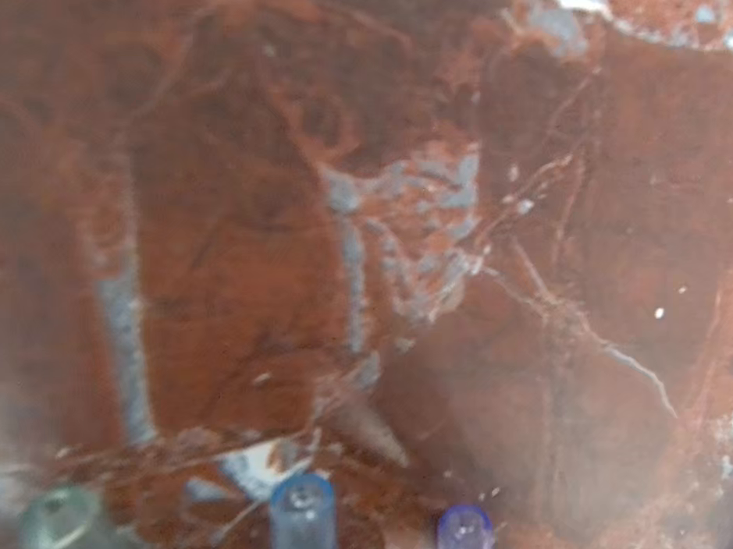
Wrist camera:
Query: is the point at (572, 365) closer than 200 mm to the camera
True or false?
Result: True
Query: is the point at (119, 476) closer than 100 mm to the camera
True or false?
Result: True
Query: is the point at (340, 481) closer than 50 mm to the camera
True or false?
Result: False
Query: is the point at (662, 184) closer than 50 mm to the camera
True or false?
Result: False
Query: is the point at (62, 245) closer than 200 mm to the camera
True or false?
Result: True
